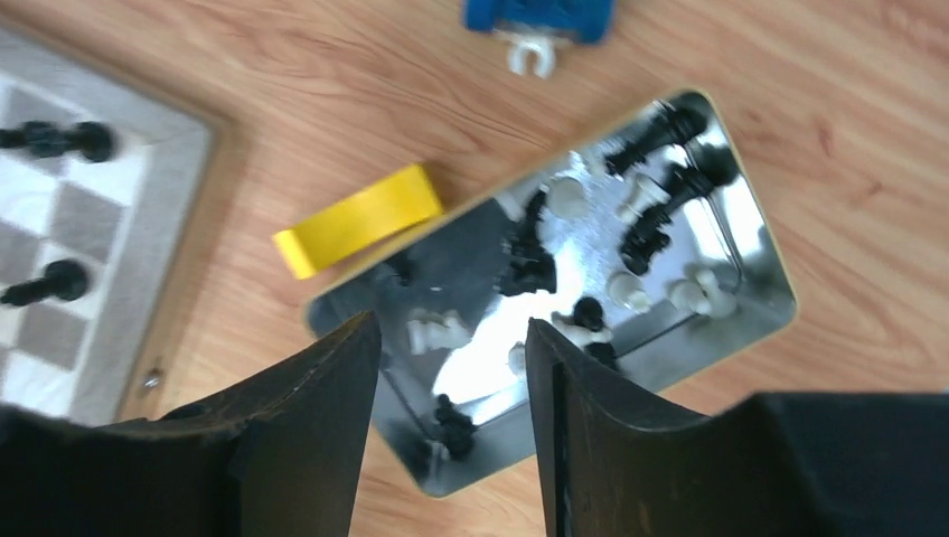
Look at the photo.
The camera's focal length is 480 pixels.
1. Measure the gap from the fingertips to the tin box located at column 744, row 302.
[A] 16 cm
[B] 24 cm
A
